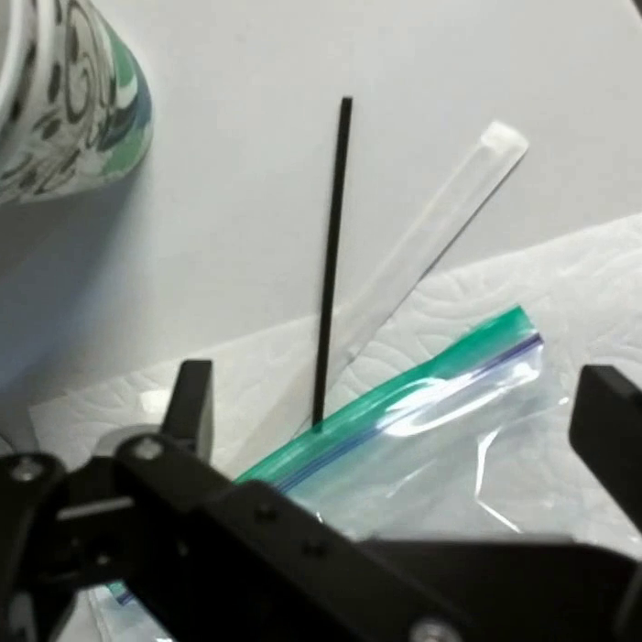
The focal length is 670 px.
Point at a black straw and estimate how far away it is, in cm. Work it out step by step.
Pixel: (332, 257)
Opposite edges: (315, 430), (346, 96)
Size in the image = sqrt((346 - 315)^2 + (430 - 96)^2) = 335 px
Actual size: about 12.0 cm
Distance = focal length * actual size / size in the image = 670 * 12.0 / 335 = 24.0 cm
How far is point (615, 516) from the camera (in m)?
0.236
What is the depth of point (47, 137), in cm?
15.3
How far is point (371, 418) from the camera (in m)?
0.236
